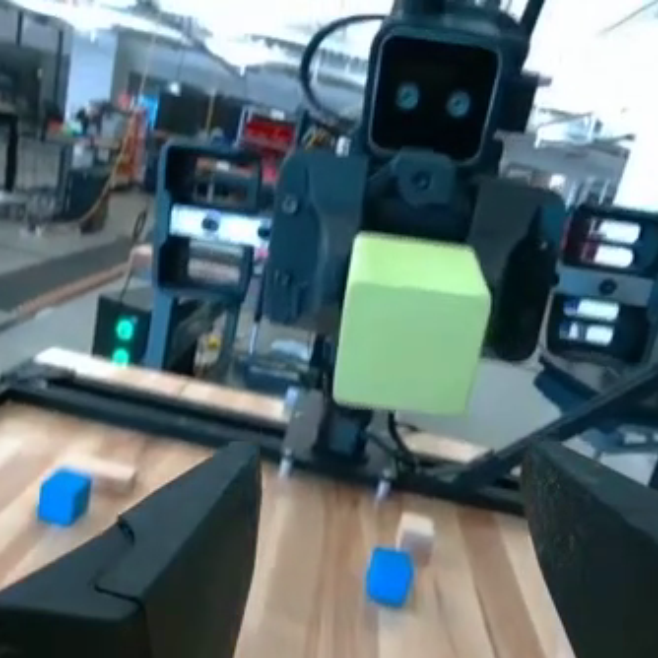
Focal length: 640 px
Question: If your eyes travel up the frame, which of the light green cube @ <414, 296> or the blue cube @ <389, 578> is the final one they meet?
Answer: The light green cube.

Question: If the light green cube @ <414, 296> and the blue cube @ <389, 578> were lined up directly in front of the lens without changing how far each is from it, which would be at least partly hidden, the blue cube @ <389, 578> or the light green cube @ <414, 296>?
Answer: The blue cube.

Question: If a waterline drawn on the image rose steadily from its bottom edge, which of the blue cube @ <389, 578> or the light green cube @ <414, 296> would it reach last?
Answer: The light green cube.

